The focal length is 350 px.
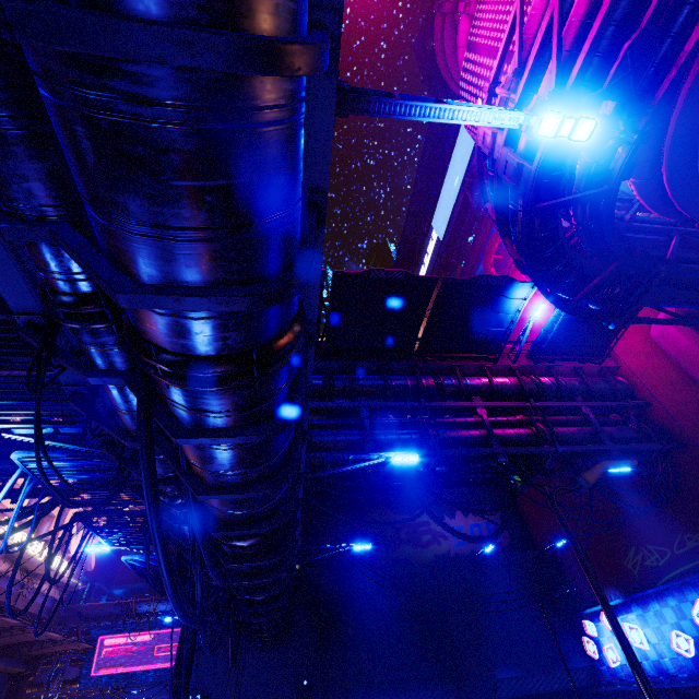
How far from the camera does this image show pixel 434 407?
14625mm

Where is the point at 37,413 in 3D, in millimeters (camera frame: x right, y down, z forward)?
(-3743, 767, 4195)

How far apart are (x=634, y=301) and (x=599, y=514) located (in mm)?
12783

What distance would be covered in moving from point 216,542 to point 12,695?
33282 millimetres

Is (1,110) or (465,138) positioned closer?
(1,110)

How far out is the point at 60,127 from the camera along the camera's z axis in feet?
7.12

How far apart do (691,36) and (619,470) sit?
28.6 feet

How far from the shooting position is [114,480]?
6398 millimetres

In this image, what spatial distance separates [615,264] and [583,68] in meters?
5.90

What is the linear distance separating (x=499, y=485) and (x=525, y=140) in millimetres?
28032

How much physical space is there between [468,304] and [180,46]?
1416cm

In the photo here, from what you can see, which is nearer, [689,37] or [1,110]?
[1,110]

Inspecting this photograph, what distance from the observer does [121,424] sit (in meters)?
6.83

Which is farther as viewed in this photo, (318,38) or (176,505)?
(176,505)

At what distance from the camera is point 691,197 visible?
378 inches

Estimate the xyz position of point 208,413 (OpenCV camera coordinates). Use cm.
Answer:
(-157, 71, 389)

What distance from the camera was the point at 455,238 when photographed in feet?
116

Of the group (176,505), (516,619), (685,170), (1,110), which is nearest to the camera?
(1,110)

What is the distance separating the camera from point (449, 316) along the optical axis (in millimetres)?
14969

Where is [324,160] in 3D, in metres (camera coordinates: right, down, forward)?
(-0.27, -2.06, 3.81)

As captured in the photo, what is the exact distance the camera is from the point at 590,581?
4.88 meters

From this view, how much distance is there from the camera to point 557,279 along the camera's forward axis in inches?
451

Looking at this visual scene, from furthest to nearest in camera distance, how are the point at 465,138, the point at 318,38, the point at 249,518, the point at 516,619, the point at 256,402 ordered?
the point at 465,138 > the point at 516,619 > the point at 249,518 > the point at 256,402 > the point at 318,38
